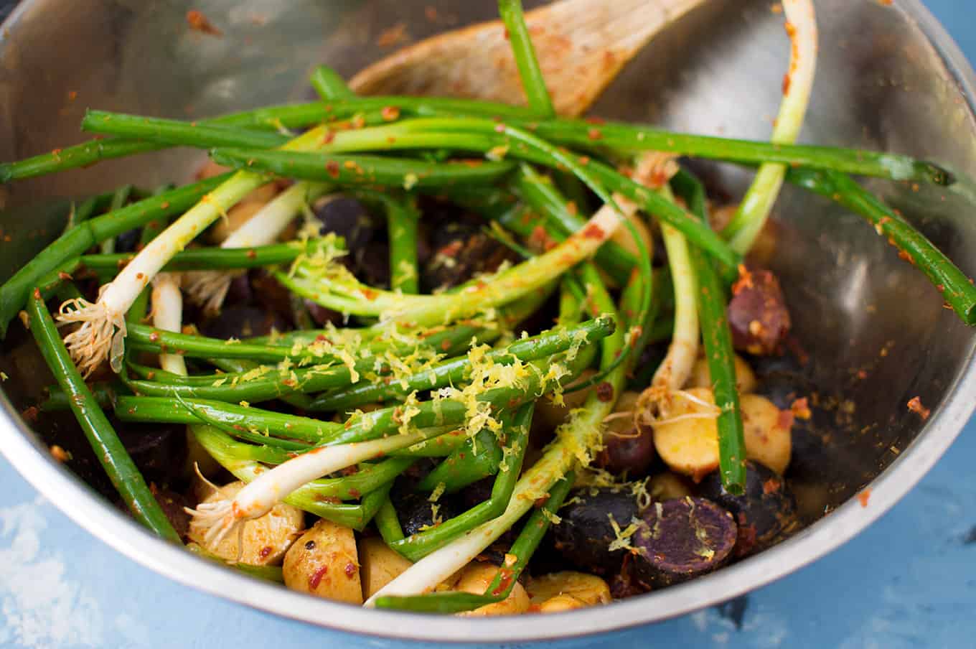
the green scallion stalk at [715, 348] observed depth	449mm
the sliced purple potato at [681, 540] distance from the spot at [239, 324]	178mm
distance the spot at [271, 67] to the green scallion stalk at [715, 348]	241mm
the spot at [239, 324] range from camera	465mm
spatial distance the spot at [468, 70] to the spot at [351, 34]	61mm
range to the sliced purple potato at [681, 540]	408mm
the spot at [351, 34] z distance from camera	561mm
